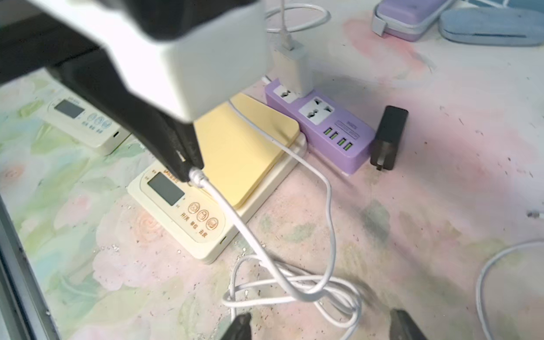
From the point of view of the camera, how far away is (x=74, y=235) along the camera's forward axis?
368mm

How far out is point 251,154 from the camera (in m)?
0.337

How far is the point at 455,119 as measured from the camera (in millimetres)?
349

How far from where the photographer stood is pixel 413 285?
0.871 feet

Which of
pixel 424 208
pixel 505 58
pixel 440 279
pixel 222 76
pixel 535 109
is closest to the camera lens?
pixel 222 76

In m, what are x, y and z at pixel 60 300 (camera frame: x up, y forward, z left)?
(-0.120, 0.333, 0.207)

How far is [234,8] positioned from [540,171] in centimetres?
38.8

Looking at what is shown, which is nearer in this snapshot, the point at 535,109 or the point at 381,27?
the point at 535,109

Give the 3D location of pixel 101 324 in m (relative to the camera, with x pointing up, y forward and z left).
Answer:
(-0.136, 0.310, 0.157)

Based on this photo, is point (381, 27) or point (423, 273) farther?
point (381, 27)

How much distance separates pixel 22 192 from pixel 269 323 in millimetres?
355

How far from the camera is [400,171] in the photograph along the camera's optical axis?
0.328 meters

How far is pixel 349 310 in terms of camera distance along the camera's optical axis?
267 mm

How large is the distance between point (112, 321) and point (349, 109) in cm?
34.2

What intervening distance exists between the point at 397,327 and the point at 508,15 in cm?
50.7

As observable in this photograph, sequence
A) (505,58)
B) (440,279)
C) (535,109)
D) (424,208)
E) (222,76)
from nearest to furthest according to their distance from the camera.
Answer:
(222,76) < (440,279) < (424,208) < (535,109) < (505,58)

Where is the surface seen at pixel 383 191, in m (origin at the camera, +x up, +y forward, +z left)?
(-0.022, 0.319, -0.128)

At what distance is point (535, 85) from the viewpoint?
35.2cm

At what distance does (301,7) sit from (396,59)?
218 millimetres

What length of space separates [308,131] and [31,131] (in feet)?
1.335

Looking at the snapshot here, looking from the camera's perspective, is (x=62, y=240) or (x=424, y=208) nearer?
(x=424, y=208)

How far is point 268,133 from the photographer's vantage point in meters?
0.348

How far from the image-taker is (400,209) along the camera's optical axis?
0.305 meters
